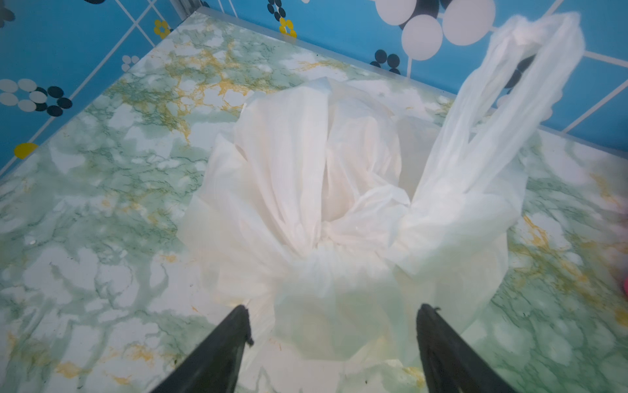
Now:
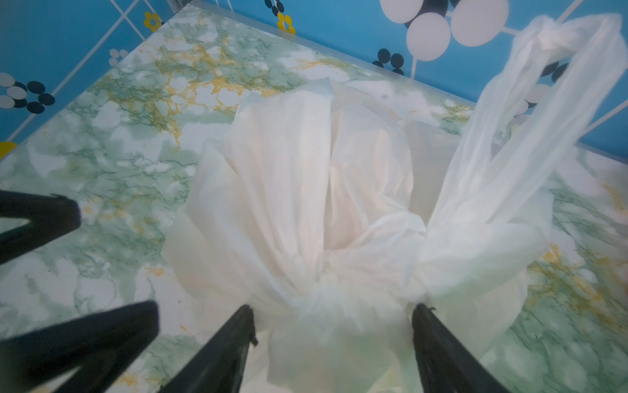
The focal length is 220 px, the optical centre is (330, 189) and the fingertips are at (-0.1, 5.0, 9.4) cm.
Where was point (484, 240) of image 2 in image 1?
[458, 207]
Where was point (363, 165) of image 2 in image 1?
[354, 147]
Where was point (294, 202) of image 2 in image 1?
[294, 178]
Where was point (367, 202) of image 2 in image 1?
[359, 180]
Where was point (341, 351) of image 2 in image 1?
[336, 305]
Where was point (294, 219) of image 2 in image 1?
[295, 195]
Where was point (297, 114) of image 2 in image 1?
[298, 106]
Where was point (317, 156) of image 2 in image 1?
[314, 139]
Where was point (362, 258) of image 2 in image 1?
[353, 223]
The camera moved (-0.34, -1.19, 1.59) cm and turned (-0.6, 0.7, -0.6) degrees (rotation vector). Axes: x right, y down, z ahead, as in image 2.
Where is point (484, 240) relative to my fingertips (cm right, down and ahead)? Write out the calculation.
In image 1: (458, 207)
Lens distortion: small
Corrected for the turn = (458, 207) rotated by (0.6, -0.7, 0.6) degrees = (454, 206)
Shift in y = 206 - 240 = -34 px
Pixels from centre = 206 - 189 = 17 px
Depth = (focal length * move down - pixels from centre * move ahead) / shift = (220 * (-1.19) - 17 * 1.59) / (-34) = (-261.8 - 27.03) / (-34) = -288.83 / (-34) = 8.5 cm
Right of the camera ~ 5.9 cm
Down from the camera ~ 1.8 cm
Offset = (right, down, depth) - fingertips = (5.9, 1.8, 8.5) - (-0.1, 5.0, 9.4) = (6.0, -3.2, -0.9) cm
Between the fingers? no
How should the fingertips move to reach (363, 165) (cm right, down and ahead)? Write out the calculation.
In image 1: (354, 147)
Lens distortion: small
Corrected for the turn = (354, 147) rotated by (0.6, -0.7, 0.6) degrees = (352, 145)
Shift in y = 145 - 165 = -20 px
Pixels from centre = 145 - 189 = -44 px
Depth = (focal length * move down - pixels from centre * move ahead) / shift = (220 * (-1.19) - (-44) * 1.59) / (-20) = (-261.8 - (-69.96)) / (-20) = -191.84 / (-20) = 9.6 cm
Right of the camera = (x - centre x) * depth / focal length = (363 - 330) * 9.6 / 220 = 1.4 cm
Down from the camera = (y - centre y) * depth / focal length = (165 - 189) * 9.6 / 220 = -1.0 cm
Offset = (right, down, depth) - fingertips = (1.4, -1.0, 9.6) - (-0.1, 5.0, 9.4) = (1.5, -6.0, 0.2) cm
Between the fingers? no
